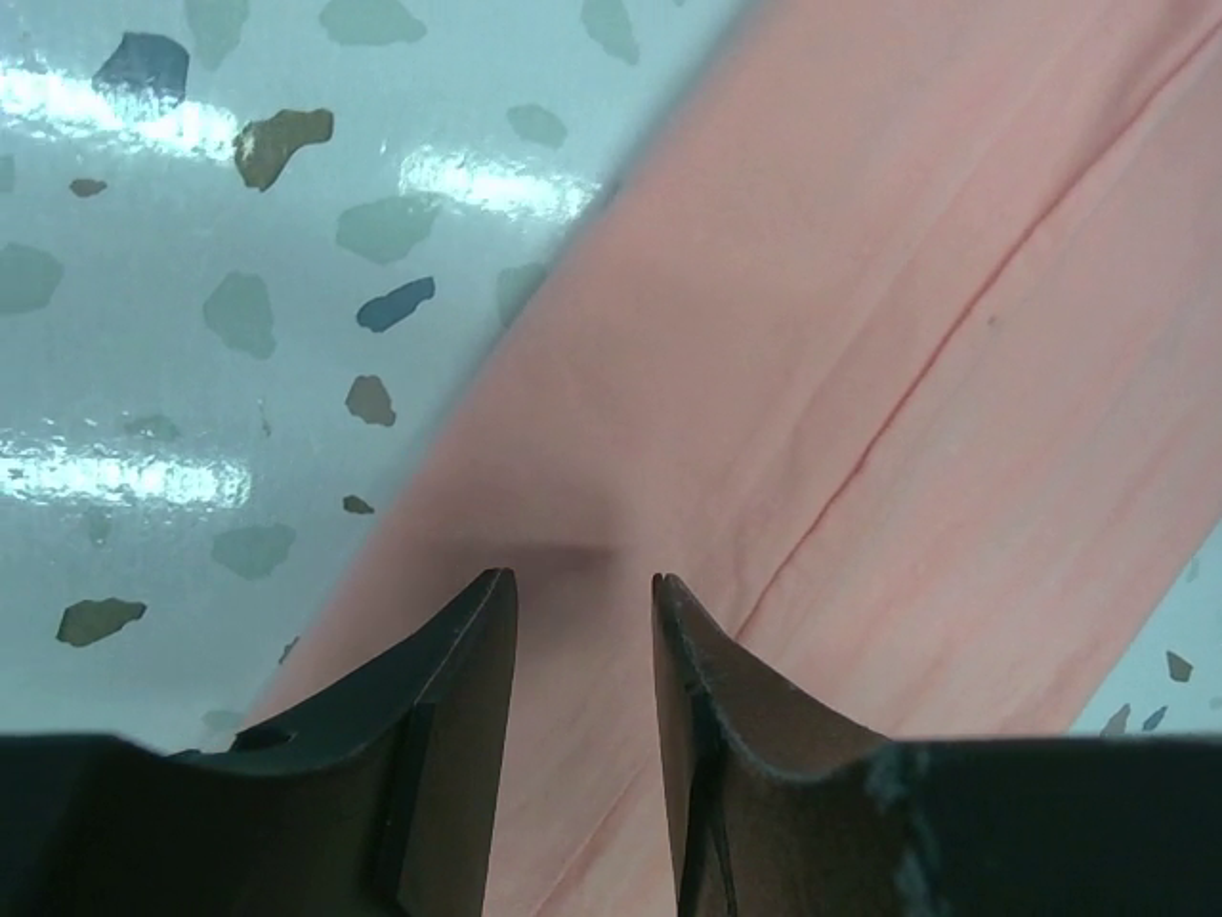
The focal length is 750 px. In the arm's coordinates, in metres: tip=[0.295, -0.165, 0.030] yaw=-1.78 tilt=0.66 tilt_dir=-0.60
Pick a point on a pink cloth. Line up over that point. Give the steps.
Pink cloth: pixel (871, 371)
Where the gripper would land: (556, 547)
Offset right in the image ≈ 0.080 m
Offset up in the image ≈ 0.038 m
Image right, in the arm's axes = (cos(yaw), sin(yaw)) = (cos(-1.78), sin(-1.78)) = (-0.208, -0.978)
Image up, in the arm's axes = (-sin(yaw), cos(yaw)) = (0.978, -0.208)
Move = offset right × image right + offset up × image up = 0.080 × (-0.208, -0.978) + 0.038 × (0.978, -0.208) = (0.021, -0.086) m
Target = tip + move = (0.295, -0.165) + (0.021, -0.086) = (0.316, -0.251) m
Distance to move = √(0.021² + (-0.086)²) = 0.089 m
Lined up before the move (within 0.02 m)? 0.089 ≥ 0.02, so no
